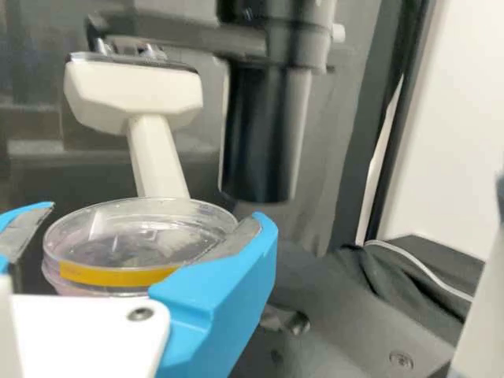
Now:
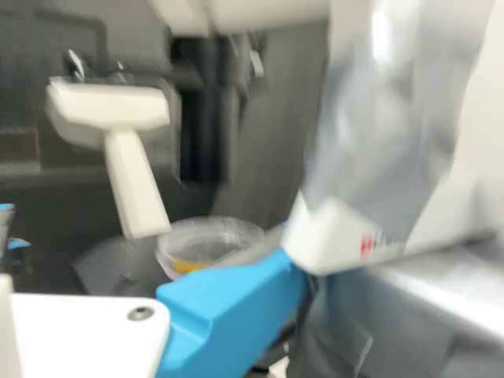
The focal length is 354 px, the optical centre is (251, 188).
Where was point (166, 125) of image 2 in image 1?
[200, 113]
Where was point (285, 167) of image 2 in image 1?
[321, 164]
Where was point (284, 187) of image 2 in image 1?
[319, 185]
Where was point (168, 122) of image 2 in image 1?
[202, 110]
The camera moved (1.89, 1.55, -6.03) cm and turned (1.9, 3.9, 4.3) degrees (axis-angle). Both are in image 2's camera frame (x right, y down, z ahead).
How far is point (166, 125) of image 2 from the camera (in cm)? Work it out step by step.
In image 1: (200, 113)
Lens distortion: small
With the camera's turn undone = (200, 113) rotated by (-1.9, -3.9, -4.3) degrees = (170, 129)
Parallax in x = 170 - 166 = 4 px, too small to triangulate
Depth ≈ 46.7 cm
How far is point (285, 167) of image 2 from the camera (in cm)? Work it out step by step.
In image 1: (321, 164)
Lens distortion: small
With the camera's turn undone = (321, 164) rotated by (-1.9, -3.9, -4.3) degrees = (295, 172)
Parallax in x = 295 - 285 = 10 px
Pixels from centre = 295 - 251 = 44 px
Depth = (focal length · move right - pixels from centre · move ahead) / parallax = (354 · 1.89 - 44 · (-6.03)) / 10 = (669.06 - (-265.32)) / 10 = 934.38 / 10 = 93.4 cm
